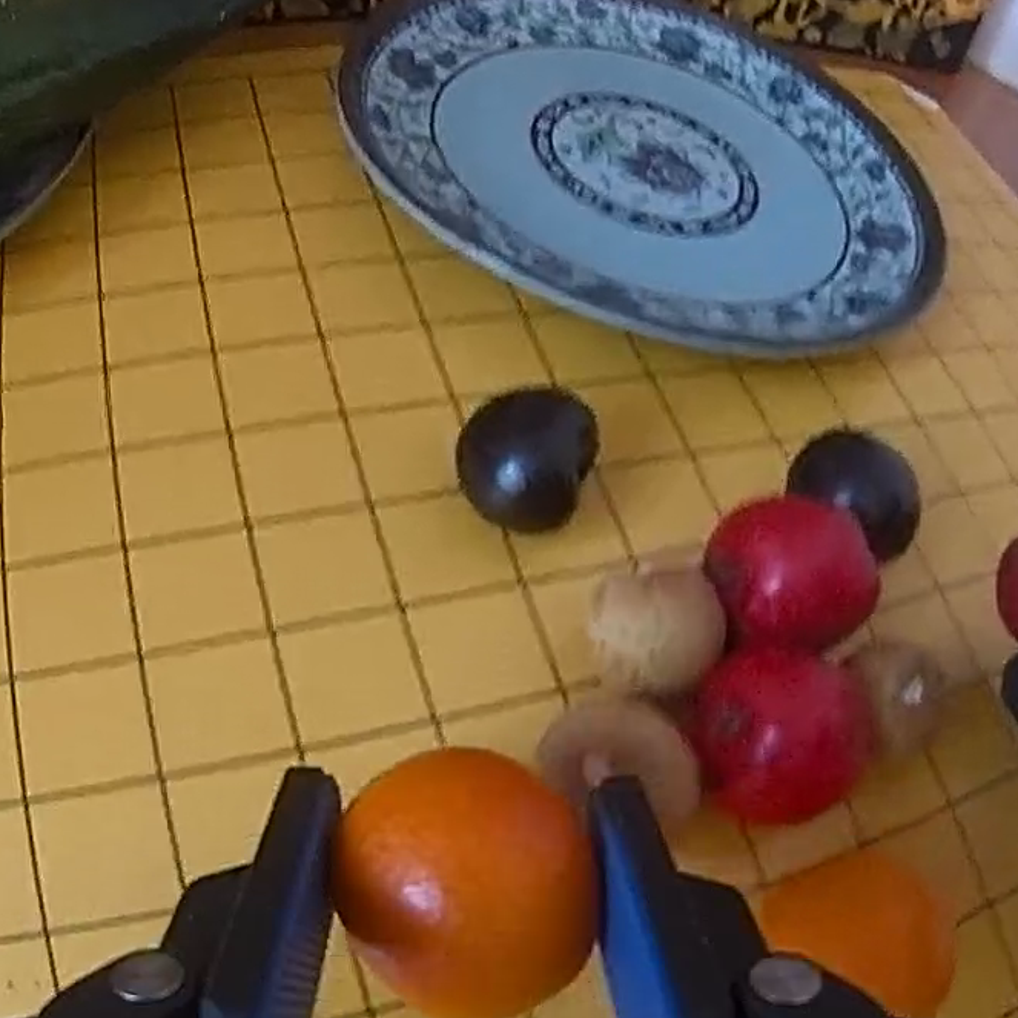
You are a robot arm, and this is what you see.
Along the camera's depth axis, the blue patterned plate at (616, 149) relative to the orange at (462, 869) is farther.
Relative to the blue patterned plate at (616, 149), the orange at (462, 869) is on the left in the image.
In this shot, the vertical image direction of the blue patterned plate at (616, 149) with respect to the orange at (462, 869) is up.
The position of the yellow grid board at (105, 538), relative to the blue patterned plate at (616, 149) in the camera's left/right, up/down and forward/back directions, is 11.2 cm left, 11.2 cm down and 8.1 cm back.
